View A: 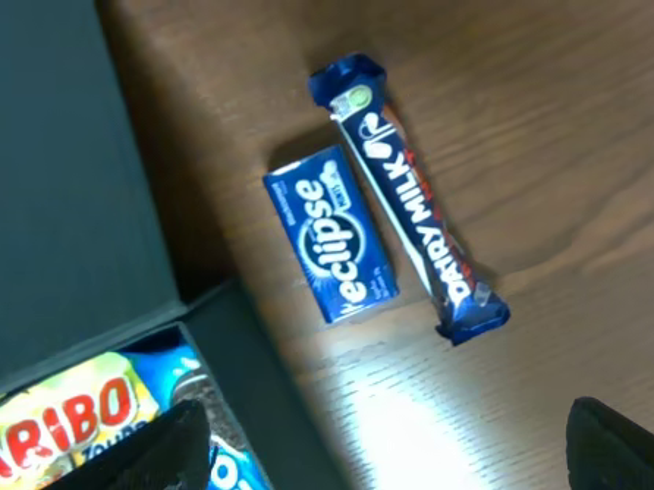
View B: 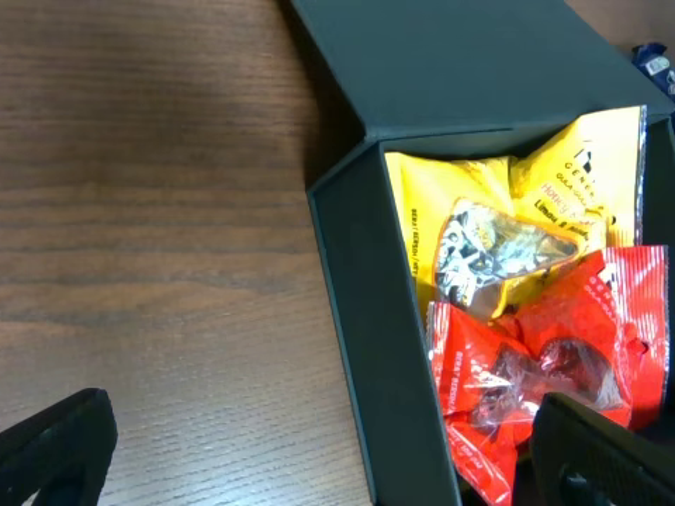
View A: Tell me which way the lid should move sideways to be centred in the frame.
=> Right
